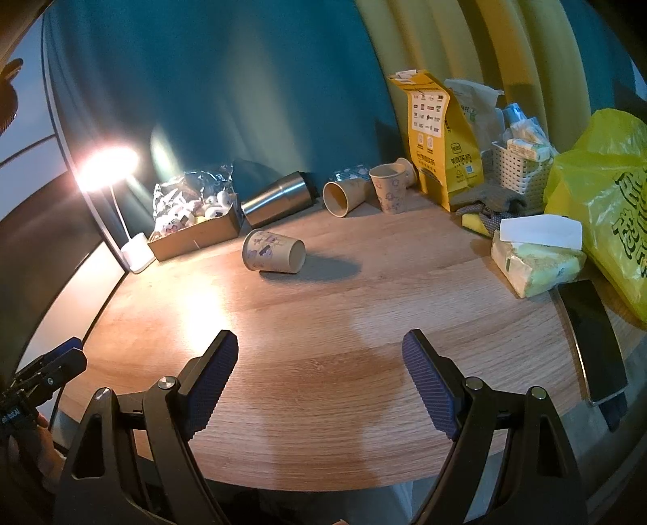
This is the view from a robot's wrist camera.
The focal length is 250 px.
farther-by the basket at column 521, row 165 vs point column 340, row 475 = 0.121 m
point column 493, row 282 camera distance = 0.268 m
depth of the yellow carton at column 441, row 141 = 0.341 m
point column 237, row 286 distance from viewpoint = 0.406 m
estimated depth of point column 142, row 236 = 0.589 m
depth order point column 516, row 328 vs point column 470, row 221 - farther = point column 470, row 221
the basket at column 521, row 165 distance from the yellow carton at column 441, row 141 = 0.145 m
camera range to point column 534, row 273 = 0.204 m
